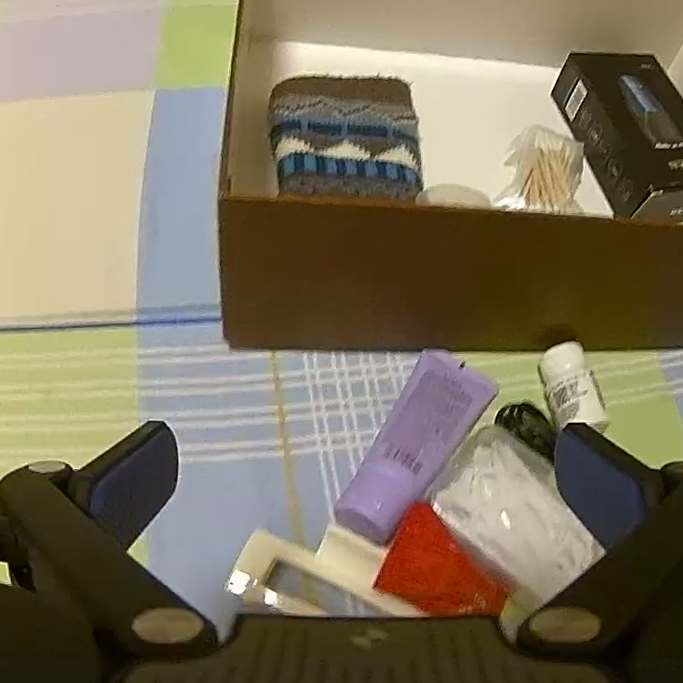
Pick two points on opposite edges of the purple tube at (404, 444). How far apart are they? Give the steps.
Actual span ≈ 3.4 cm
Edges: (380, 430), (442, 468)
Apparent span = √((442 - 380)² + (468 - 430)²) = 73 px
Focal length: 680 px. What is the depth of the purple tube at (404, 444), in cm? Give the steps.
Depth = focal length × actual span / apparent span = 680 × 3.4 / 73 = 31.7 cm
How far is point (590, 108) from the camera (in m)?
0.437
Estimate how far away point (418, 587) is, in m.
0.246
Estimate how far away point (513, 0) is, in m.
0.445
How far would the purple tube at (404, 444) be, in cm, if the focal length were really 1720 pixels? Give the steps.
Depth = focal length × actual span / apparent span = 1720 × 3.4 / 73 = 80.1 cm
